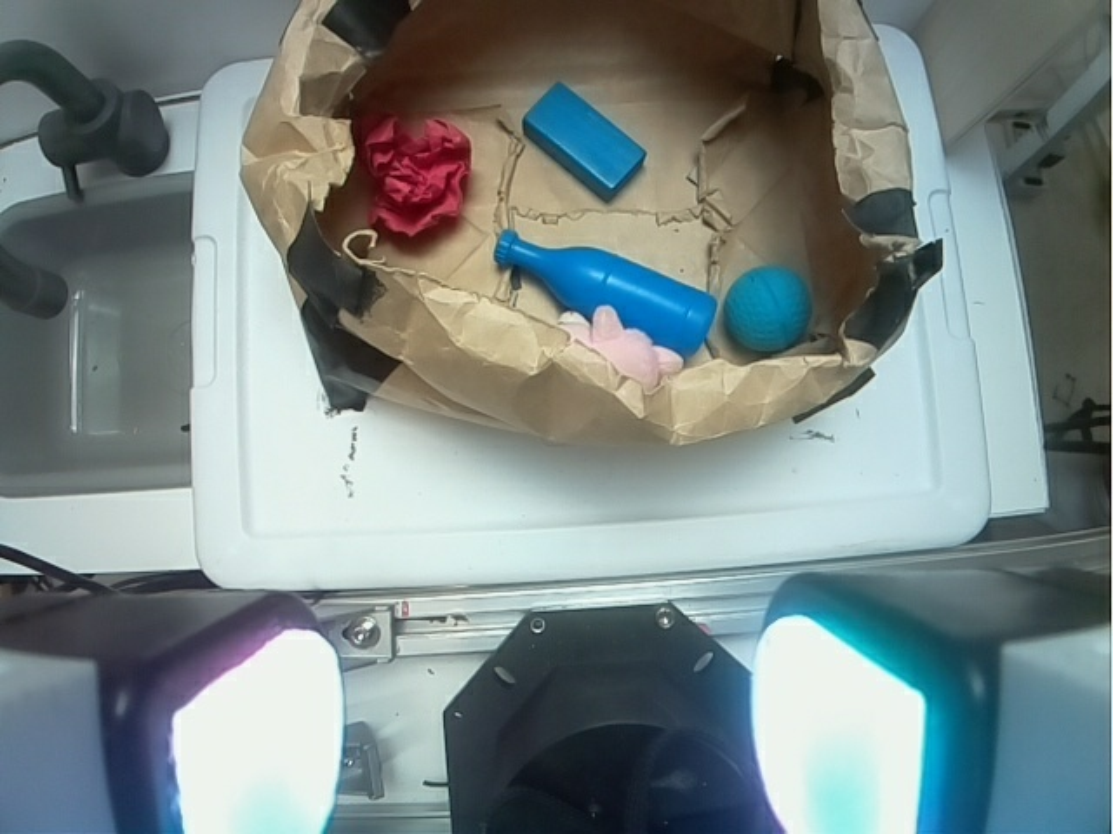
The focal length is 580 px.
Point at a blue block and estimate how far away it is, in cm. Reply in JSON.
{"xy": [585, 138], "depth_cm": 30.3}
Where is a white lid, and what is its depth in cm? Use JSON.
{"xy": [574, 504], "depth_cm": 29.4}
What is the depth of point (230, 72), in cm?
31.6
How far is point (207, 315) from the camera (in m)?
0.31
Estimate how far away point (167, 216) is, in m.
0.33
